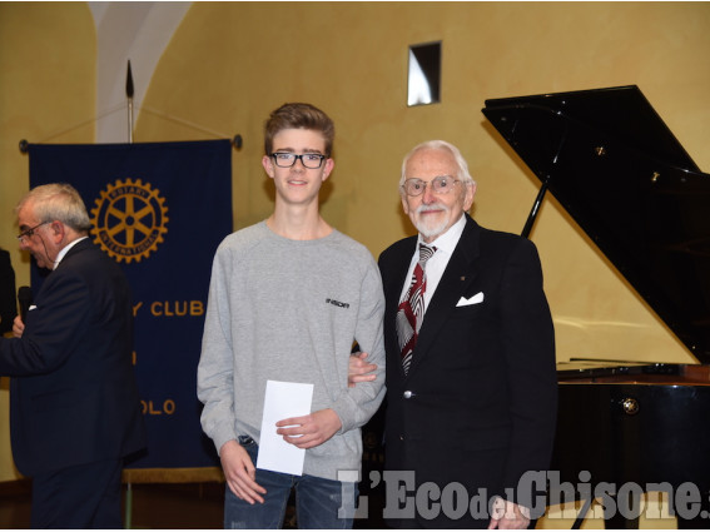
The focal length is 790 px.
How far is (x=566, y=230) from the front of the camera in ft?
13.8

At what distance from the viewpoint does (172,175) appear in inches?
189

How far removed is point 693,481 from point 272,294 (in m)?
1.85

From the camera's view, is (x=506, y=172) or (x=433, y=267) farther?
(x=506, y=172)

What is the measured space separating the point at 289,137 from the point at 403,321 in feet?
1.86

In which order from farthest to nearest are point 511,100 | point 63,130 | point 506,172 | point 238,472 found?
point 63,130
point 506,172
point 511,100
point 238,472

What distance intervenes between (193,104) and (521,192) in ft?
8.65

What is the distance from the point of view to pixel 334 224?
16.7ft

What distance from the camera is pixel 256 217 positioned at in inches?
215

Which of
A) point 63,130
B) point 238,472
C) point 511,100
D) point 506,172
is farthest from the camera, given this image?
point 63,130

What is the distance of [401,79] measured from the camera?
482cm

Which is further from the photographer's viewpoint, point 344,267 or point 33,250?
point 33,250

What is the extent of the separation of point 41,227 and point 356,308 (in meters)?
1.60

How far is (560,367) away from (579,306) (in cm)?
57

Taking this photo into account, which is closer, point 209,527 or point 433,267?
point 433,267

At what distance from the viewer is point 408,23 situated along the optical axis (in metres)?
4.78

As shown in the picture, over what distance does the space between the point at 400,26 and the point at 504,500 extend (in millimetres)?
3557

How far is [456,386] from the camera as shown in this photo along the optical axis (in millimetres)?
1990

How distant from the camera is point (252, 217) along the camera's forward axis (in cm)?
548

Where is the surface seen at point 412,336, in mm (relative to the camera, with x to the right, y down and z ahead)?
(151, 184, 2068)

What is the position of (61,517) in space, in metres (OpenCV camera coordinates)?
(-1.01, 0.87, 2.73)

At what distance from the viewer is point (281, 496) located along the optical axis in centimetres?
191

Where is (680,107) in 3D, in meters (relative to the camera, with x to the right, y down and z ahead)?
(1.60, -0.78, 3.87)
